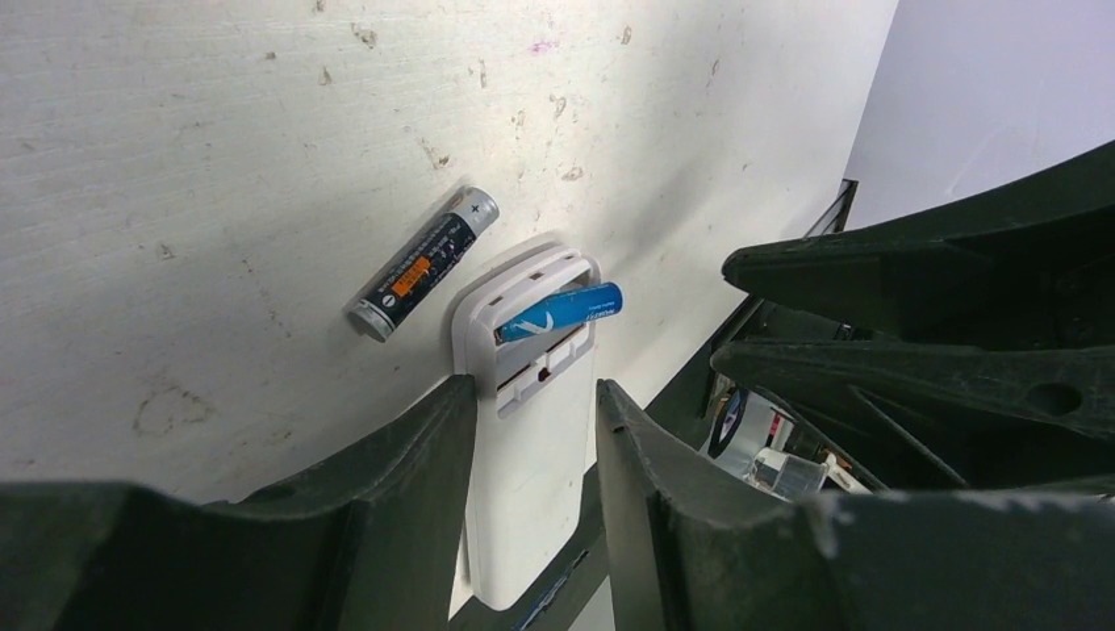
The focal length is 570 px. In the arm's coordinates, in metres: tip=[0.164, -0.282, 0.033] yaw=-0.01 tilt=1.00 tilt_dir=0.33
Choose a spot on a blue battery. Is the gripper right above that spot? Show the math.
Blue battery: pixel (575, 308)
Spot straight below the gripper: (502, 371)
Error right in the picture ~ 0.026 m
Error up in the picture ~ 0.009 m
Picture right, in the arm's axes = (cos(yaw), sin(yaw)) = (cos(-0.01), sin(-0.01)) = (1.000, -0.010)
Picture up, in the arm's axes = (-sin(yaw), cos(yaw)) = (0.010, 1.000)
Move = error right * picture right + error up * picture up = 0.026 * (1.000, -0.010) + 0.009 * (0.010, 1.000) = (0.026, 0.009) m
Goal = tip + move = (0.164, -0.282) + (0.026, 0.009) = (0.190, -0.273) m
Distance to move = sqrt(0.026**2 + 0.009**2) = 0.028 m
Lined up (within 0.02 m)? 0.028 >= 0.02, so no
